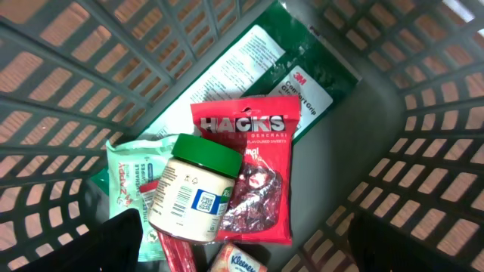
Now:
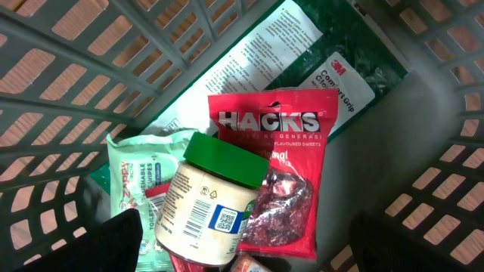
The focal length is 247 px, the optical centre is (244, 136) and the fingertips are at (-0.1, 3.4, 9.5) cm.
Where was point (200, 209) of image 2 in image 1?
[184, 193]
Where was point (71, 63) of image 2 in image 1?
[82, 78]
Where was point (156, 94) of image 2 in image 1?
[148, 106]
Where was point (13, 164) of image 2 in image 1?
[30, 162]
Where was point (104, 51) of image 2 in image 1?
[107, 69]
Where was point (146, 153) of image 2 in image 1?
[140, 154]
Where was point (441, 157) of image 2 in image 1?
[391, 149]
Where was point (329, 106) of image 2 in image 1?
[292, 110]
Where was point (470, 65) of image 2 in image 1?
[403, 72]
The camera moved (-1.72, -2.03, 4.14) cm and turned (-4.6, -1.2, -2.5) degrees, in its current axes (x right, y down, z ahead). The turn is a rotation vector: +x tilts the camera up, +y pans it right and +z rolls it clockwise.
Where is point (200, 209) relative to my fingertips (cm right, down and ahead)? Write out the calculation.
In image 1: (184, 193)
Lens distortion: small
With the camera's turn undone = (184, 193) rotated by (4.6, 1.2, 2.5) degrees = (188, 170)
Parallax in y = 170 − 209 = -39 px
Pixels from centre = 170 − 136 = 34 px
Depth = (focal length × move down − pixels from centre × move ahead) ÷ parallax = (247 × (-2.03) − 34 × 4.14) ÷ (-39) = (-501.41 − 140.76) ÷ (-39) = -642.17 ÷ (-39) = 16.5 cm
Right of the camera = (x − centre x) × depth ÷ focal length = (200 − 244) × 16.5 ÷ 247 = -2.9 cm
Down from the camera = (y − centre y) × depth ÷ focal length = (209 − 136) × 16.5 ÷ 247 = 4.9 cm
From the fingertips = (right, down, depth) − fingertips = (-2.9, 4.9, 16.5) − (-0.1, 3.4, 9.5) = (-2.8, 1.5, 7.0) cm
Would closing now pinch that exact spot? no
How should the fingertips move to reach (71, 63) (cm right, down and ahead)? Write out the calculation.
In image 1: (82, 78)
Lens distortion: small
With the camera's turn undone = (82, 78) rotated by (4.6, 1.2, 2.5) degrees = (89, 51)
Parallax in x = 89 − 71 = 18 px
Pixels from centre = 89 − 244 = -155 px
Depth = (focal length × move right − pixels from centre × move ahead) ÷ parallax = (247 × (-1.72) − (-155) × 4.14) ÷ 18 = (-424.84 − (-641.7)) ÷ 18 = 216.86 ÷ 18 = 12.0 cm
Right of the camera = (x − centre x) × depth ÷ focal length = (71 − 244) × 12.0 ÷ 247 = -8.4 cm
Down from the camera = (y − centre y) × depth ÷ focal length = (63 − 136) × 12.0 ÷ 247 = -3.5 cm
From the fingertips = (right, down, depth) − fingertips = (-8.4, -3.5, 12.0) − (-0.1, 3.4, 9.5) = (-8.3, -6.9, 2.5) cm
Would closing now pinch that exact spot? no
